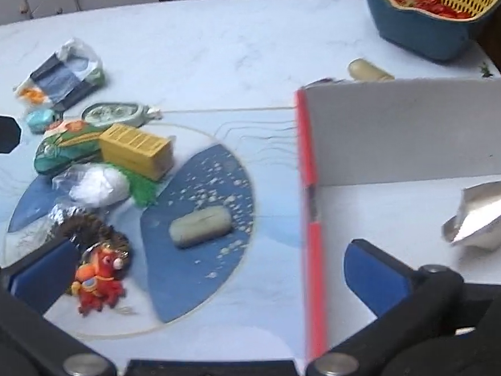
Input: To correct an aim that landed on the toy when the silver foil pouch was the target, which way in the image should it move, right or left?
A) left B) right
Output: B
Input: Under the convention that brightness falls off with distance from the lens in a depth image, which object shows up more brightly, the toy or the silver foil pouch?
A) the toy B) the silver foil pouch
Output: B
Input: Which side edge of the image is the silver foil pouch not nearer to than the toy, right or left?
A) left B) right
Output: A
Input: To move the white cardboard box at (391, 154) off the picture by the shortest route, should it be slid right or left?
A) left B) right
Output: B
